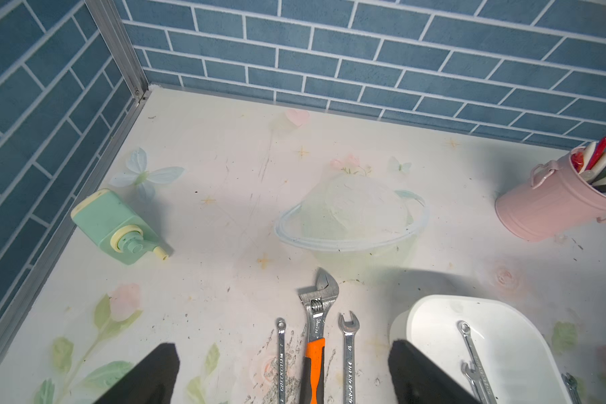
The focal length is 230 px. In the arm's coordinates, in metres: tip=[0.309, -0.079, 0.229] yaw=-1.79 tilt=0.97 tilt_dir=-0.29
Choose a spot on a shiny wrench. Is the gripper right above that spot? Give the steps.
Shiny wrench: at (279, 320)
Spot straight below the gripper: (264, 346)
Offset right in the image ≈ 0.018 m
Offset up in the image ≈ 0.029 m
Image right, in the arm's axes = (cos(yaw), sin(yaw)) = (cos(-1.79), sin(-1.79)) = (-0.217, -0.976)
Image up, in the arm's axes = (-sin(yaw), cos(yaw)) = (0.976, -0.217)
Move = offset right × image right + offset up × image up = 0.018 × (-0.217, -0.976) + 0.029 × (0.976, -0.217) = (0.024, -0.024) m
Target = tip + move = (0.309, -0.079) + (0.024, -0.024) = (0.333, -0.103) m
Distance to move = √(0.024² + (-0.024)²) = 0.034 m
Lined up (within 0.02 m)? 0.034 ≥ 0.02, so no
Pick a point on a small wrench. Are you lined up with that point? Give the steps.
Small wrench: at (349, 327)
Spot straight below the gripper: (264, 346)
Offset right in the image ≈ 0.112 m
Offset up in the image ≈ 0.021 m
Image right, in the arm's axes = (cos(yaw), sin(yaw)) = (cos(-1.79), sin(-1.79)) = (-0.217, -0.976)
Image up, in the arm's axes = (-sin(yaw), cos(yaw)) = (0.976, -0.217)
Move = offset right × image right + offset up × image up = 0.112 × (-0.217, -0.976) + 0.021 × (0.976, -0.217) = (-0.004, -0.114) m
Target = tip + move = (0.309, -0.079) + (-0.004, -0.114) = (0.305, -0.193) m
Distance to move = √((-0.004)² + (-0.114)²) = 0.114 m
Lined up (within 0.02 m)? 0.114 ≥ 0.02, so no
